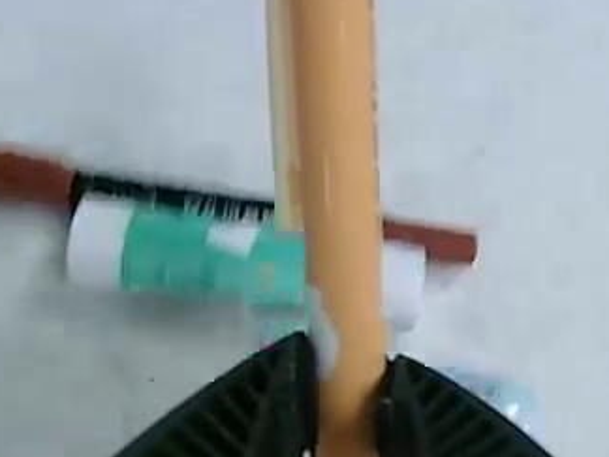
Question: Work out how far the white-and-green tube at (x=198, y=252) is from point (x=388, y=425).
Answer: 8.3cm

Question: Is the white-and-green tube at (x=198, y=252) more distant from the camera than 40cm? Answer yes or no.
Answer: No

Question: How far into the scene is the orange pen at (x=329, y=63), counting from the camera?
Answer: 12.0cm

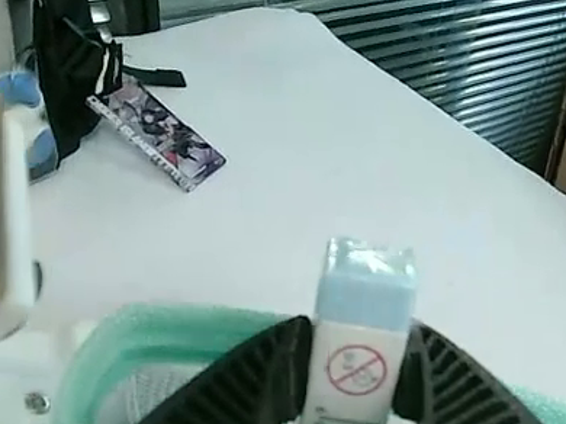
Question: Work out how far the small white-and-pale-blue eraser block at (x=366, y=283) is from point (x=346, y=70).
Answer: 57.9cm

Question: Is the small white-and-pale-blue eraser block at (x=366, y=283) more distant from the camera than 20cm? Answer yes or no.
Answer: No

Question: How far into the scene is point (x=428, y=190), counting from the camera?
Answer: 52.7cm

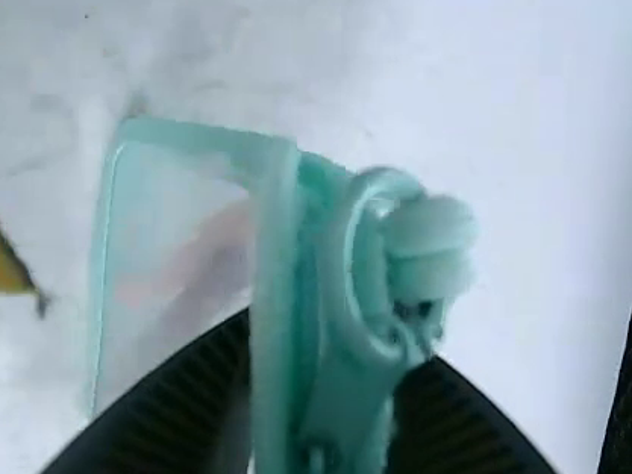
Question: Work out how far the pouch at (x=187, y=255) is from point (x=381, y=267).
Answer: 14.5cm

Question: Is point (x=188, y=0) more distant from the camera than 60cm? Answer yes or no.
Answer: No

Question: How far into the scene is point (x=459, y=353), counting from the camera?
Answer: 36.9cm

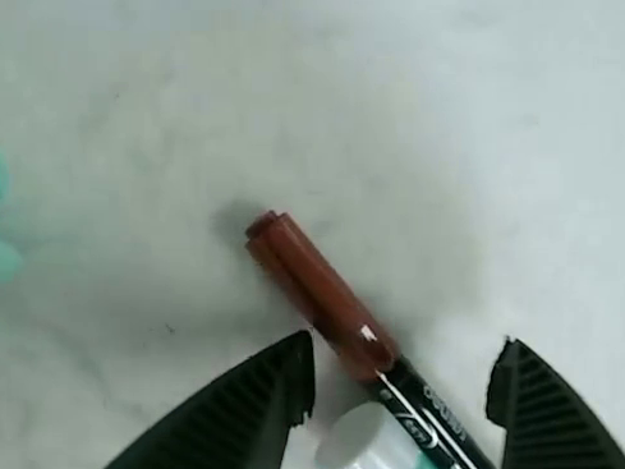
Question: Work out how far point (x=385, y=267) is from the smooth brown cap at (x=320, y=289).
Answer: 2.3cm

Question: Is the smooth brown cap at (x=320, y=289) more distant from the camera than 8cm? Answer yes or no.
Answer: Yes

Question: How far into the scene is point (x=450, y=455), counting from the camera?
Answer: 14.4cm

